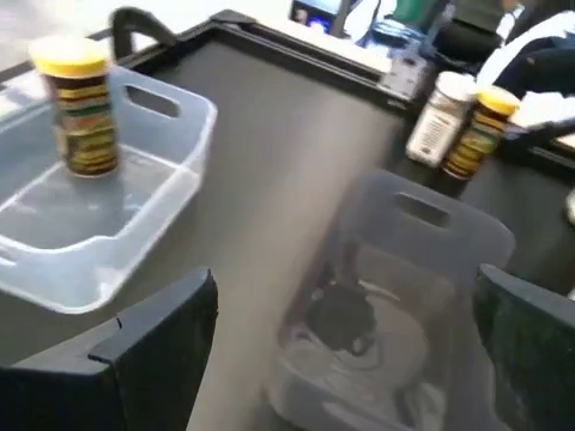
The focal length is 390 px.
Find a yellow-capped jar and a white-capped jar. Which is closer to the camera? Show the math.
Yellow-capped jar: at (68, 58), depth ≈ 27.6 cm
White-capped jar: at (441, 119), depth ≈ 45.6 cm
Compare the depths: 27.6 < 45.6
Closer: yellow-capped jar
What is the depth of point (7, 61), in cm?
180.4
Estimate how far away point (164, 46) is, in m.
0.530
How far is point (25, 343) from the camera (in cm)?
24.3
